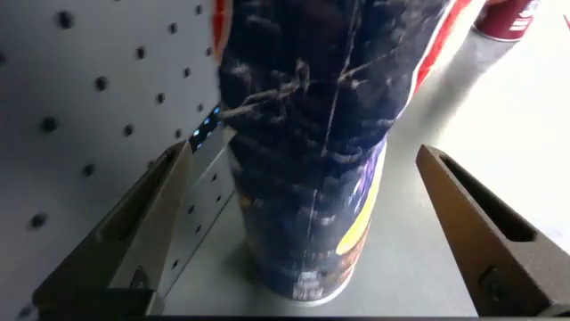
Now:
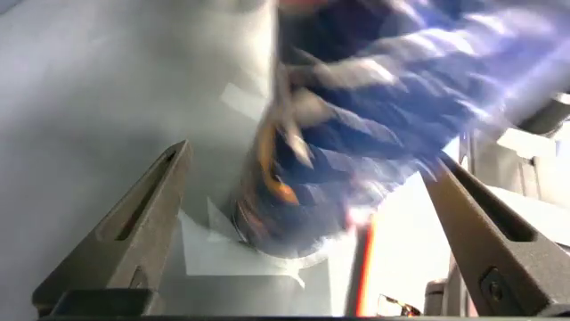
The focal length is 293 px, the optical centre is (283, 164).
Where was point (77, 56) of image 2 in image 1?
hidden
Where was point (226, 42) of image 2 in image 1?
hidden
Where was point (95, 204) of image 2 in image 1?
out of view
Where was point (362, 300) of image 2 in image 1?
out of view
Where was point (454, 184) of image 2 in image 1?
on the gripper
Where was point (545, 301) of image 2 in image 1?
on the gripper
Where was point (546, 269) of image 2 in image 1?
on the gripper
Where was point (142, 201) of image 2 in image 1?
on the gripper
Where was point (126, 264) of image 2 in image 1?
on the gripper
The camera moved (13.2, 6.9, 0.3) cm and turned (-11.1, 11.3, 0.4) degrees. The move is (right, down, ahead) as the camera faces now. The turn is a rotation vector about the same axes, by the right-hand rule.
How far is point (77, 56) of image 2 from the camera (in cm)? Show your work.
Same point in image 1: hidden, so can't triangulate
Depth ≈ 22.0 cm
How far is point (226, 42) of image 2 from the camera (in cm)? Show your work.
Same point in image 1: hidden, so can't triangulate
Depth ≈ 25.6 cm
